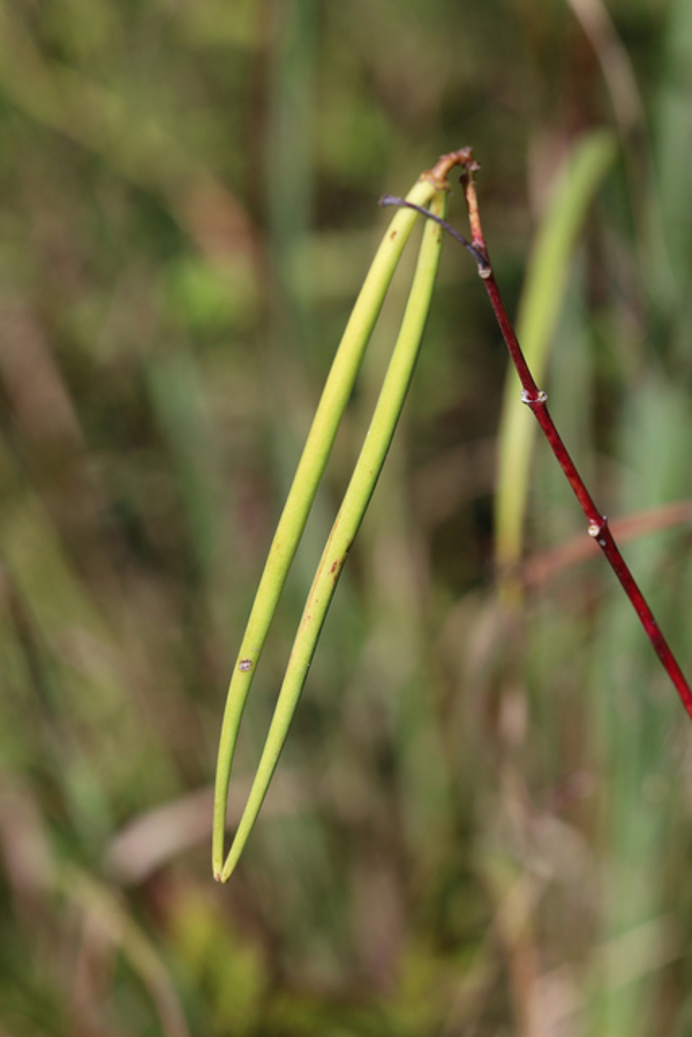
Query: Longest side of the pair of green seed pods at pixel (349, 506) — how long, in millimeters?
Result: 110 mm.
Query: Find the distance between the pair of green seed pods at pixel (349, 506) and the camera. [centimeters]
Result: 20.9 cm.
